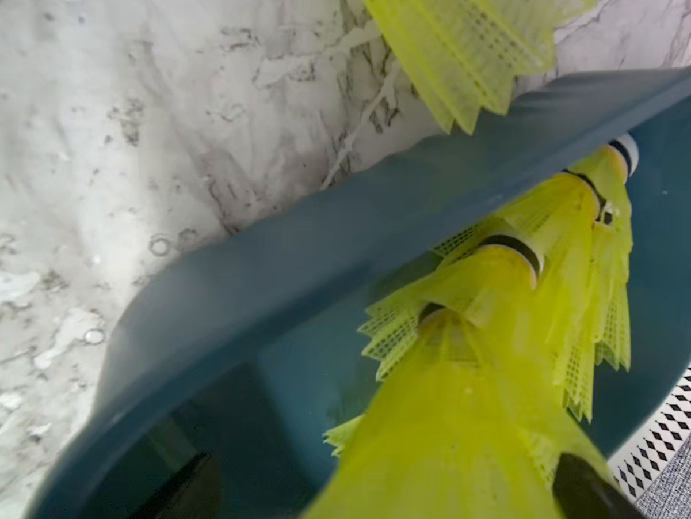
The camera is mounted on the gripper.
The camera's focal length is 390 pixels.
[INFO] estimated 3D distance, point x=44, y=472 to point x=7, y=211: 77 millimetres
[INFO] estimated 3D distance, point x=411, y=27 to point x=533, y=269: 81 millimetres
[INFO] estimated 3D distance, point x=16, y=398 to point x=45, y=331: 20 millimetres
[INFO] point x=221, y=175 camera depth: 113 millimetres
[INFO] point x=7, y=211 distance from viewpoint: 96 millimetres
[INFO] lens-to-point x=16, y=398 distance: 113 millimetres
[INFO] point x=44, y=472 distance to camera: 125 millimetres
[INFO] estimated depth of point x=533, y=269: 125 millimetres
